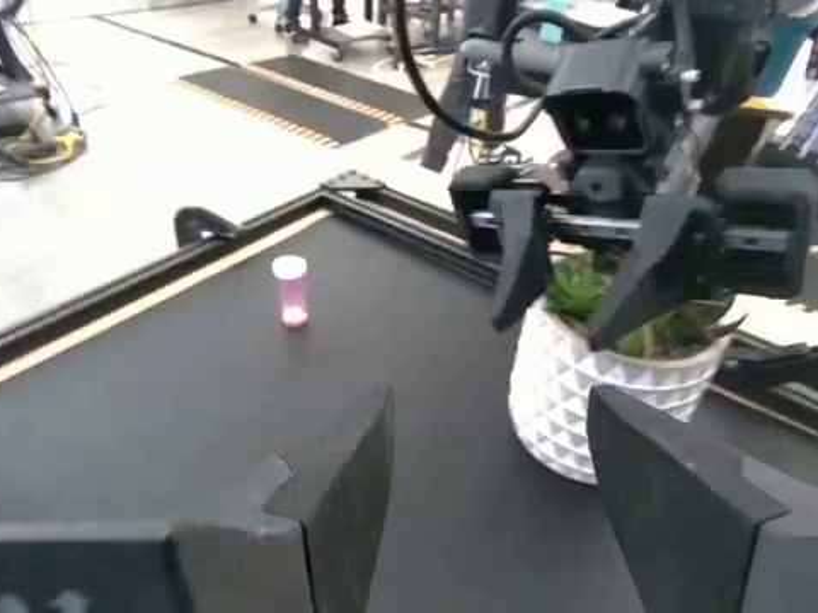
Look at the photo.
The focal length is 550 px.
Tell me whether the white cap seen at <288, 264> is left or right of the end effector.
Left.
how far sideways is the plant pot seen at <561, 368> from the tool tip
No need to be exact.
Best guess: 6 cm right.
Give me the depth of the white cap seen at <288, 264>. No need to be exact.
Close to 48 cm.
From the tips of the fingers, how far forward along the approach axis is the plant pot seen at <561, 368>? No need to be exact.
The plant pot seen at <561, 368>: 22 cm.
